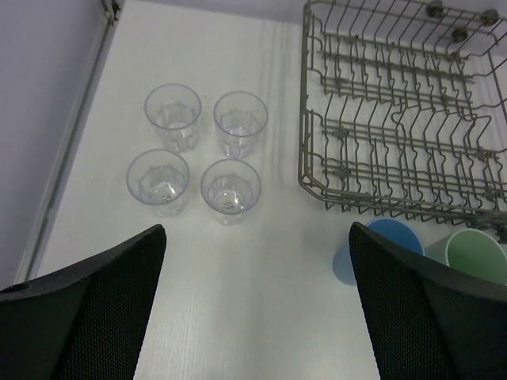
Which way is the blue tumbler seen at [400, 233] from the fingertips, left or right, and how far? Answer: 189 mm to the right.
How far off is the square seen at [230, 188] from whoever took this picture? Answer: Approx. 515 mm.
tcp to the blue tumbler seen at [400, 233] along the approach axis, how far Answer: Approx. 135 mm.
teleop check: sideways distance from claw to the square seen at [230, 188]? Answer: 43 mm to the left.
